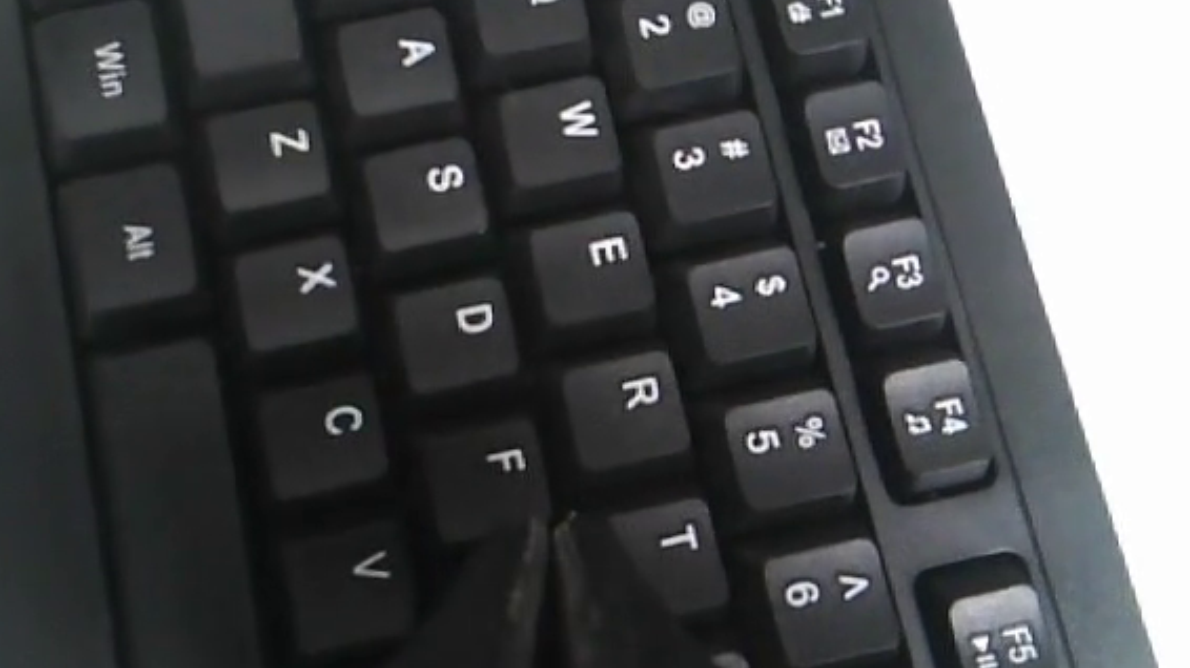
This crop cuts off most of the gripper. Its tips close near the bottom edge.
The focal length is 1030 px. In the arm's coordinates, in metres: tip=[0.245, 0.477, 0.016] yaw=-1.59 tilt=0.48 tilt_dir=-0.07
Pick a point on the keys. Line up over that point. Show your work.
Keys: pixel (476, 169)
Where the gripper would land: (546, 638)
Offset right in the picture ≈ -0.010 m
Offset up in the picture ≈ 0.060 m
Picture right, in the arm's axes = (cos(yaw), sin(yaw)) = (cos(-1.59), sin(-1.59)) = (-0.019, -1.000)
Picture up, in the arm's axes = (-sin(yaw), cos(yaw)) = (1.000, -0.019)
Move = offset right × picture right + offset up × picture up = -0.010 × (-0.019, -1.000) + 0.060 × (1.000, -0.019) = (0.060, 0.009) m
New position = tip + move = (0.245, 0.477) + (0.060, 0.009) = (0.305, 0.486) m
Distance to move = √(0.060² + 0.009²) = 0.061 m
Lined up before moving (within 0.02 m)? 0.061 ≥ 0.02, so no
